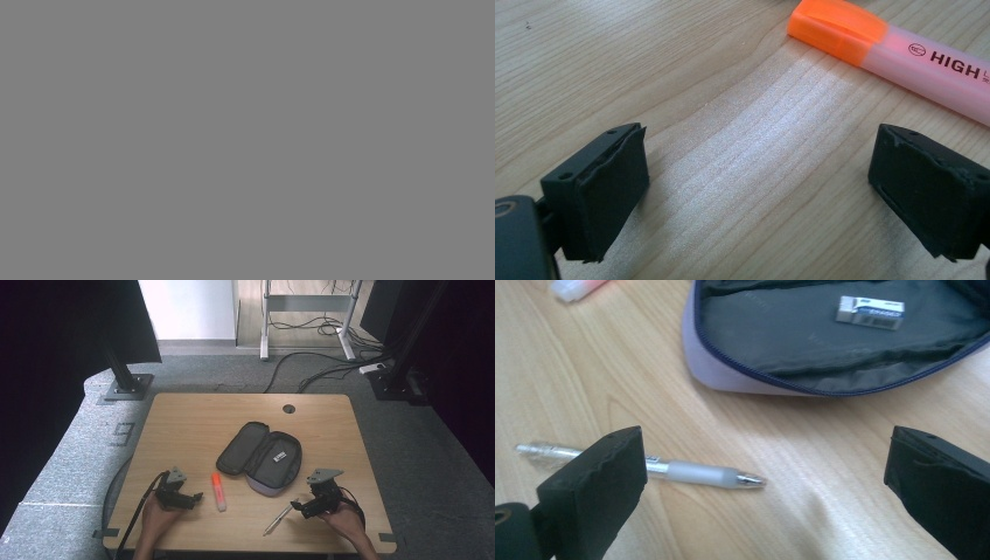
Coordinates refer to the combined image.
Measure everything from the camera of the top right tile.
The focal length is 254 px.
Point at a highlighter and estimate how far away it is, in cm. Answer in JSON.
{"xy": [898, 57], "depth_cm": 10.8}
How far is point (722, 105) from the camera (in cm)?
11.1
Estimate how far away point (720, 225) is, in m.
0.091
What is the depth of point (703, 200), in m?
0.095
